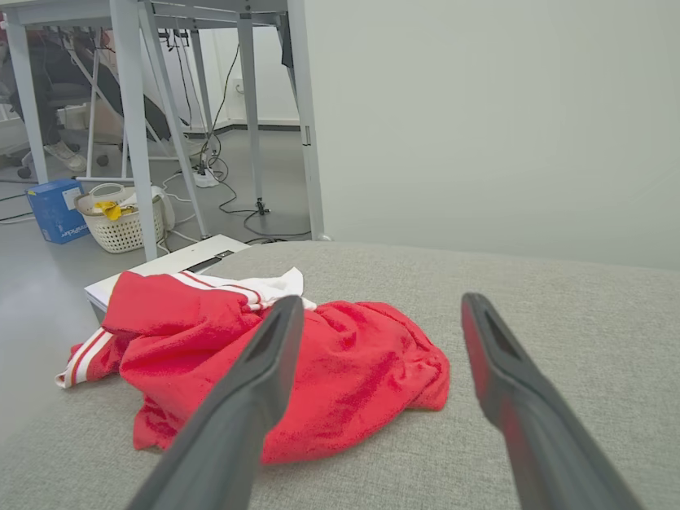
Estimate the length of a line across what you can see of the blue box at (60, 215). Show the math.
True span ≈ 19.0 cm
Edge pixels: (51, 182), (68, 240)
Span in pixels = √((68 - 51)² + (240 - 182)²) = 60 px
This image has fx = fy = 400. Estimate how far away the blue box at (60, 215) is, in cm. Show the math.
Depth = focal length × true span / span in pixels = 400 × 19.0 / 60 = 126.7 cm
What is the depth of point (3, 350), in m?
0.86
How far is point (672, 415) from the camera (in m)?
0.24
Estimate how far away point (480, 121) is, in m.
0.58
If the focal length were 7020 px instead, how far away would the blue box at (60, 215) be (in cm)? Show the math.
Depth = focal length × true span / span in pixels = 7020 × 19.0 / 60 = 2223.0 cm
